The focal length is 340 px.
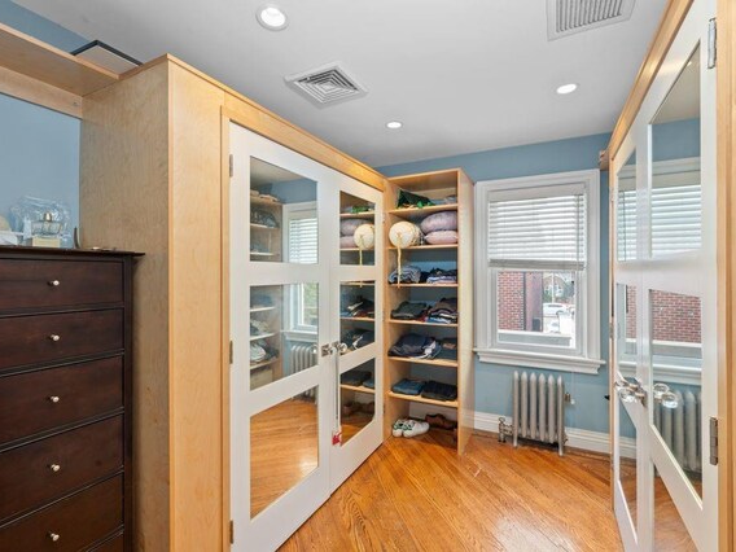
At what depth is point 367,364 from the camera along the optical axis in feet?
8.88

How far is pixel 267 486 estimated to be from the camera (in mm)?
1741

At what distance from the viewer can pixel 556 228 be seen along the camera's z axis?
287cm

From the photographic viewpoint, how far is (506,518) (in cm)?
202

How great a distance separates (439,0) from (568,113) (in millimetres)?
1465

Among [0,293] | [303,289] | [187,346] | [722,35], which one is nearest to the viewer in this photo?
[722,35]

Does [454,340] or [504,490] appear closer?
[504,490]

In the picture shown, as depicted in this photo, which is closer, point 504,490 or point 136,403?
point 136,403

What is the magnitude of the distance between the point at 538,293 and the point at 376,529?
7.19 feet

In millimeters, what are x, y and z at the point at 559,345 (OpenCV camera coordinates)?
(1636, 593, 2870)

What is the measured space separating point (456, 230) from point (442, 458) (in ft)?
6.05

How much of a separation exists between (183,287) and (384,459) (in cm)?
212

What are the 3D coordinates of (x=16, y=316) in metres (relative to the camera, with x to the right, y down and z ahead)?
(-1.07, 0.12, 1.05)

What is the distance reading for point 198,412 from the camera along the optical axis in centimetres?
138

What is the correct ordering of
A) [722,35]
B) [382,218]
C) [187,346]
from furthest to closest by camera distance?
[382,218], [187,346], [722,35]

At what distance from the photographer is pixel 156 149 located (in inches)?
51.3

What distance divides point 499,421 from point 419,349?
37.6 inches

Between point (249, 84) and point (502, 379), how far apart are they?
2.97m

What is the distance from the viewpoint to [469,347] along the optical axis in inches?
117

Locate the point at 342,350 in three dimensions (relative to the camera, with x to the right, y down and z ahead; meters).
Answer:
(-0.17, 0.52, 2.36)

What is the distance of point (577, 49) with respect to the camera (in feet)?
5.52

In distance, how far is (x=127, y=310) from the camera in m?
1.32
